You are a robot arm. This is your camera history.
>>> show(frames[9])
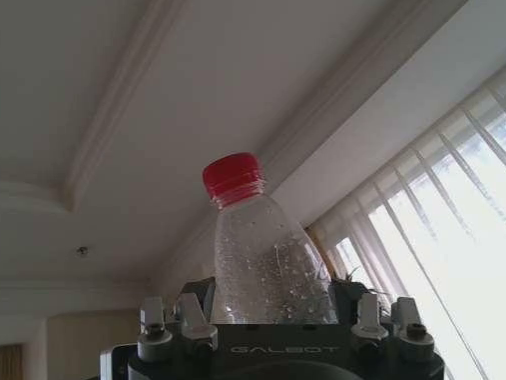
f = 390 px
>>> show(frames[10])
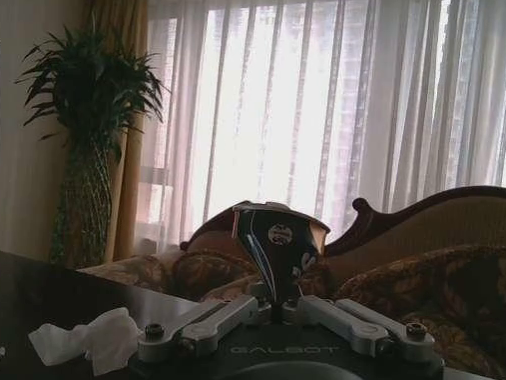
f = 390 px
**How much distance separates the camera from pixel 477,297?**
1.23 m

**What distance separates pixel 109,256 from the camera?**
2.67 m

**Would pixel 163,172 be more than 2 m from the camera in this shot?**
Yep

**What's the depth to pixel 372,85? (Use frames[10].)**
2.21 m

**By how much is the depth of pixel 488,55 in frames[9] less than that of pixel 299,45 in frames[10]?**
0.32 m

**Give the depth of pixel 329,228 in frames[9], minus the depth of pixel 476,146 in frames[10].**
1.05 m

